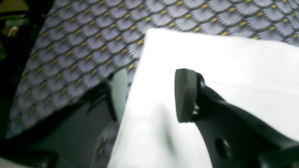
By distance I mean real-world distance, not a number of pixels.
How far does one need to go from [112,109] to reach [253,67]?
0.184 meters

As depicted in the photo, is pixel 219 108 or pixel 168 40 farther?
pixel 168 40

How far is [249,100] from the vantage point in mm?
162

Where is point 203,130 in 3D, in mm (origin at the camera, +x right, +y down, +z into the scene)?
(34, 30, 83)

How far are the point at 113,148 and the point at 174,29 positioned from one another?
7.82 inches

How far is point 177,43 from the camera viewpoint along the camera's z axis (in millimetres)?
191

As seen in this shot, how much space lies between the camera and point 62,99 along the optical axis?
0.209m

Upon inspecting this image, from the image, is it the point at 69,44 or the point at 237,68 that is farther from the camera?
the point at 69,44

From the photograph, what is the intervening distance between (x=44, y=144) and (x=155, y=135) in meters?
0.143

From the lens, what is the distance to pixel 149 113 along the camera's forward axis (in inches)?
7.11

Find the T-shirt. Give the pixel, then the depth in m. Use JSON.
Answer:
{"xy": [233, 58], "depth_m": 0.173}

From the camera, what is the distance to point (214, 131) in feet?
0.237

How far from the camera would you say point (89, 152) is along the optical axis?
0.072 metres

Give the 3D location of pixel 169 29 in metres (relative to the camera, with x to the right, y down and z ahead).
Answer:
(0.027, -0.087, 0.198)

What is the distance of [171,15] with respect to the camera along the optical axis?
20.3 cm

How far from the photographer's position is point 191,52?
0.606 feet

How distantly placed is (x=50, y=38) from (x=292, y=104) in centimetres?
39.2

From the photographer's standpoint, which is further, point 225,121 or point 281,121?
point 281,121
